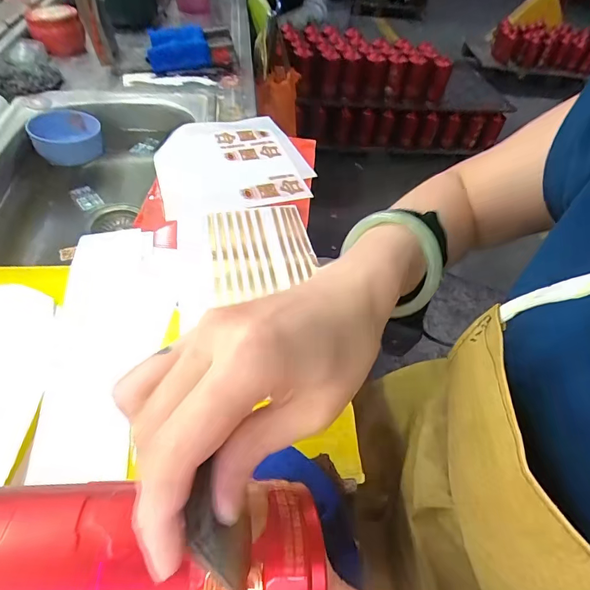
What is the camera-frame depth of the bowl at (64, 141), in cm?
67.6
